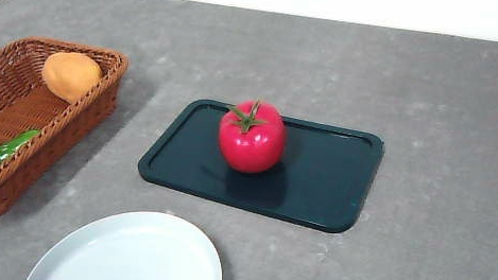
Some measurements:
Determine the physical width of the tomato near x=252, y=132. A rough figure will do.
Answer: Approximately 3 inches
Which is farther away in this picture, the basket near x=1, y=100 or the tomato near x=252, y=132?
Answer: The basket
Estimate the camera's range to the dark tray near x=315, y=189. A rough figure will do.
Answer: Approximately 21 inches
